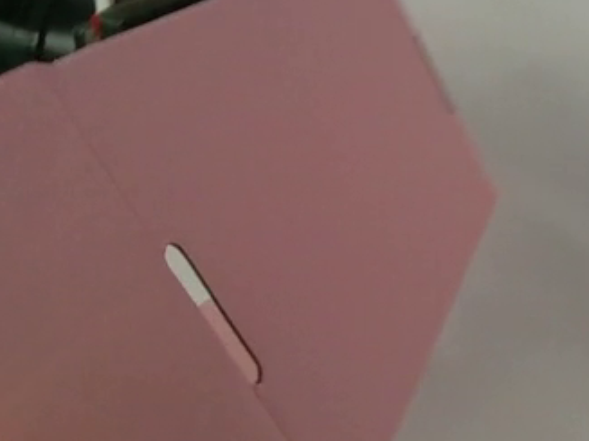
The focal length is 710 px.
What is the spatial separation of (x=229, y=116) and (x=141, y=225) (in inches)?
1.46

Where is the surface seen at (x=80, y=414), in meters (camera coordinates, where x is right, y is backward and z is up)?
(-0.033, -0.112, -0.030)

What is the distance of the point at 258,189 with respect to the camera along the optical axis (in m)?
0.157

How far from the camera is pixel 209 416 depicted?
0.131 meters

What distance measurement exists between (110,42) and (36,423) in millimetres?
71

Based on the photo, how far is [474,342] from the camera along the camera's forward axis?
0.390m

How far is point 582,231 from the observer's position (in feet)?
1.316

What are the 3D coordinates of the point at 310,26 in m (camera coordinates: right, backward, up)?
(0.005, -0.188, 0.052)

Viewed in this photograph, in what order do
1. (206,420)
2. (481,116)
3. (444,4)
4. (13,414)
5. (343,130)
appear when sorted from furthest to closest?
(444,4), (481,116), (343,130), (206,420), (13,414)

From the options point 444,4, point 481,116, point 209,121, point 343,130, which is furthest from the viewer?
point 444,4

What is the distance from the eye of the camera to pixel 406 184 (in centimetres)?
20.5

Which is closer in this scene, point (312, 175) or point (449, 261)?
point (312, 175)

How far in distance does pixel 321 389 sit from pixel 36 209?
73 millimetres

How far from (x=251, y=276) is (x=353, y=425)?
4.3 centimetres

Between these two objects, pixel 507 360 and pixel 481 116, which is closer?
pixel 507 360

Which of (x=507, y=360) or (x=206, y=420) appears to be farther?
(x=507, y=360)

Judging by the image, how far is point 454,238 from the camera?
217mm

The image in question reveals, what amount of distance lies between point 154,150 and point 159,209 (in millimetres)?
12

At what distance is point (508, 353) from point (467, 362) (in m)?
0.024

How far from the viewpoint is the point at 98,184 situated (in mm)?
126

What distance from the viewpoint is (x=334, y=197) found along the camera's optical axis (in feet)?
0.582

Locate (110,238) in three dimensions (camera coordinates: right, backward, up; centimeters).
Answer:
(-3.1, -12.5, -0.3)

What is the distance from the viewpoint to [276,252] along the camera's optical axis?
0.158 m
